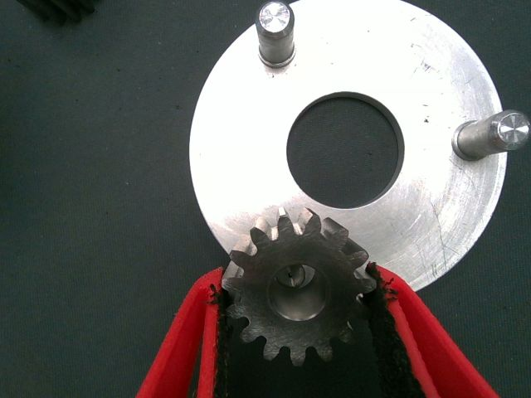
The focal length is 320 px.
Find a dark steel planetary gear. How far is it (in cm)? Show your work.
Location: (297, 282)
Edges: (240, 241), (351, 330)
Apparent span = √((351 - 240)² + (330 - 241)²) = 142 px
Physical span ≈ 3.8 cm
Depth = focal length · physical span / apparent span = 320 · 3.8 / 142 = 8.6 cm
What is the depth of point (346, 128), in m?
0.14
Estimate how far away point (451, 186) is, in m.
0.13
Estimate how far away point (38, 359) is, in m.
0.15
